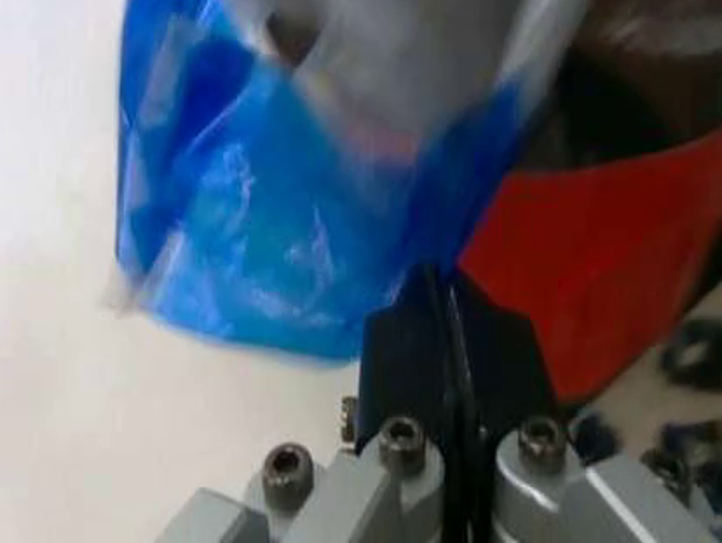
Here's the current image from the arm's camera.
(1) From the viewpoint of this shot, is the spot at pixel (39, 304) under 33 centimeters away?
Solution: No.
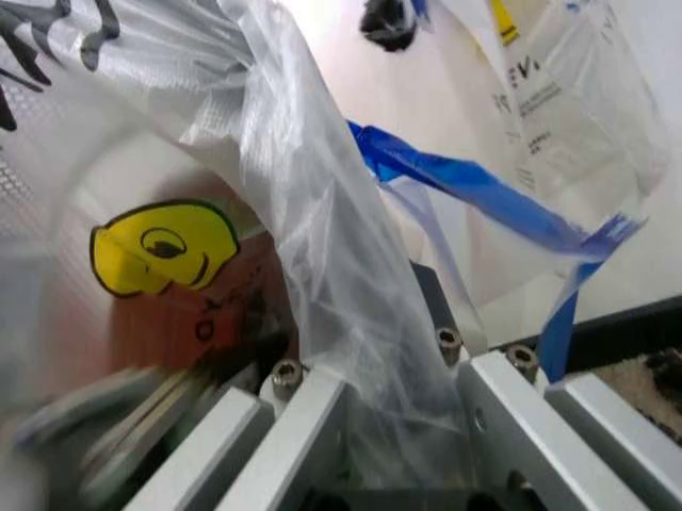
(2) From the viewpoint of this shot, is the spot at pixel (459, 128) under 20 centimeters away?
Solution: No.
